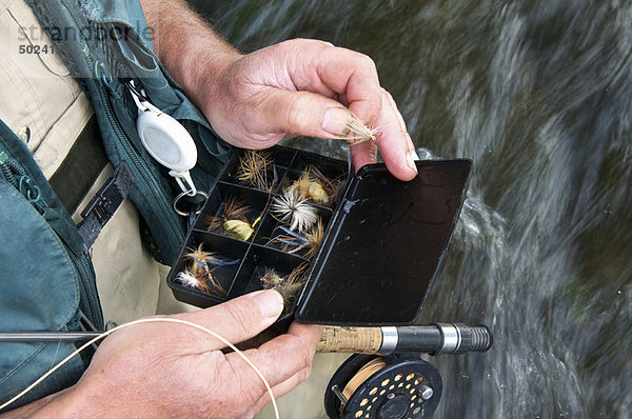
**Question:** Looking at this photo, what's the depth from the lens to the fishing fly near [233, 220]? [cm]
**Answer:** ~43.9 cm.

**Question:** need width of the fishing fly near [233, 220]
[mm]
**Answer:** ~23 mm.

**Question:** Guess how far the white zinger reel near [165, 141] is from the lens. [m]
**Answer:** ~0.425 m.

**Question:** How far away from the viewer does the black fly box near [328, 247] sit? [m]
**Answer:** ~0.422 m.

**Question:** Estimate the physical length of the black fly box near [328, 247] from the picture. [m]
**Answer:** ~0.147 m.

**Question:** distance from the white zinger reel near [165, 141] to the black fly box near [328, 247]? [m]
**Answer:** ~0.106 m.

